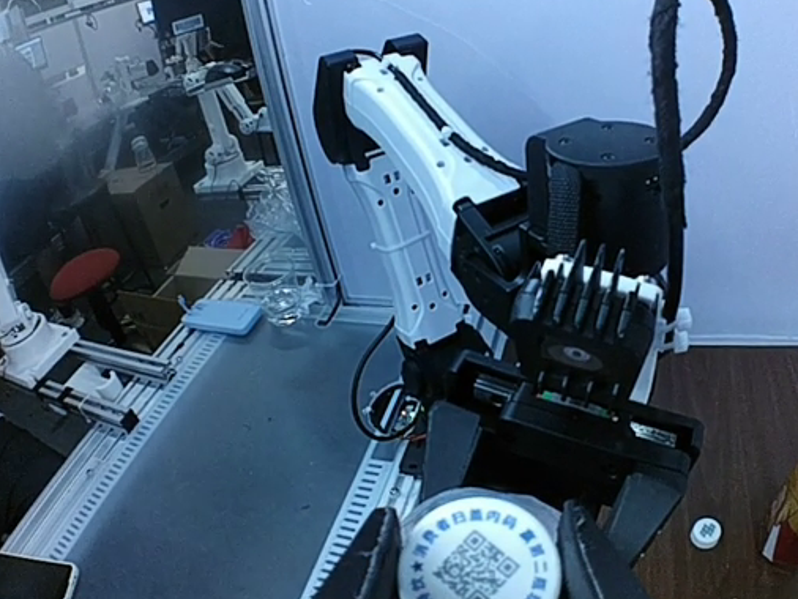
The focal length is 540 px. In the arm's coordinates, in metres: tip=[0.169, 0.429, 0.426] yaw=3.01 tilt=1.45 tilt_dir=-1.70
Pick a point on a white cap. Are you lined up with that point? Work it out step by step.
White cap: pixel (480, 560)
Spot straight below the gripper: (480, 537)
Error right in the image: about 0.001 m
Error up in the image: about -0.009 m
Image right, in the arm's axes = (cos(yaw), sin(yaw)) = (cos(3.01), sin(3.01)) = (-0.991, 0.131)
Image up, in the arm's axes = (-sin(yaw), cos(yaw)) = (-0.131, -0.991)
Move = error right * image right + error up * image up = 0.001 * (-0.991, 0.131) + (-0.009) * (-0.131, -0.991) = (0.000, 0.009) m
Target = tip + move = (0.169, 0.429) + (0.000, 0.009) = (0.169, 0.438) m
Distance to move = sqrt(0.000^2 + 0.009^2) = 0.009 m
Lined up (within 0.02 m)? 0.009 < 0.02, so yes
